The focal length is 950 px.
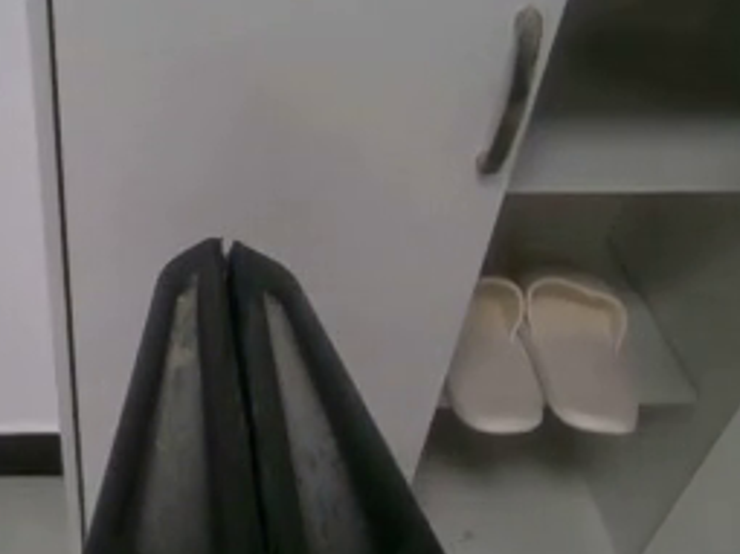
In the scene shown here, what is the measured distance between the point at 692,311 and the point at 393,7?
1.591 ft

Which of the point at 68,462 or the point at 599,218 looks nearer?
the point at 68,462

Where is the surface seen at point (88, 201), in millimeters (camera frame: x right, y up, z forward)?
(-146, 40, 481)

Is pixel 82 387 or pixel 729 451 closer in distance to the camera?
pixel 82 387

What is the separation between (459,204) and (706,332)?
360 millimetres

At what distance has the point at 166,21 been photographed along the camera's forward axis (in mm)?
427

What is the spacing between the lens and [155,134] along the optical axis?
1.526 ft

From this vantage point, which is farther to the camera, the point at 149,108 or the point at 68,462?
the point at 68,462

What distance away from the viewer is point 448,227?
0.559 metres

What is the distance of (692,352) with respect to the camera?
0.846 metres

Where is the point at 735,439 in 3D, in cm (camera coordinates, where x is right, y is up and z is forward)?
(25.9, -12.0, 76.7)

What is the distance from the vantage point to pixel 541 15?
0.479 metres

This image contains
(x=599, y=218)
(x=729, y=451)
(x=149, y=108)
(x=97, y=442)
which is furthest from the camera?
(x=599, y=218)

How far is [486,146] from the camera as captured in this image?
1.728 feet

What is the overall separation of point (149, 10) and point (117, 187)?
0.098 m

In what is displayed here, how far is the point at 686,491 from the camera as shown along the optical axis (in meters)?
0.815

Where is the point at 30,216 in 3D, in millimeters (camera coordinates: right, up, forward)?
(-303, 56, 818)

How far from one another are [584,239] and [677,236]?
11.7 cm

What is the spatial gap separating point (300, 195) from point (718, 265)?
16.61 inches

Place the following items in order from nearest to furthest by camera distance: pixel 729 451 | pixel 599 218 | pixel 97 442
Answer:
1. pixel 97 442
2. pixel 729 451
3. pixel 599 218

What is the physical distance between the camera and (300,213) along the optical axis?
1.720 feet

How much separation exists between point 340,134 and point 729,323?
0.424m

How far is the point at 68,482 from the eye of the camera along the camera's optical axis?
0.636 m
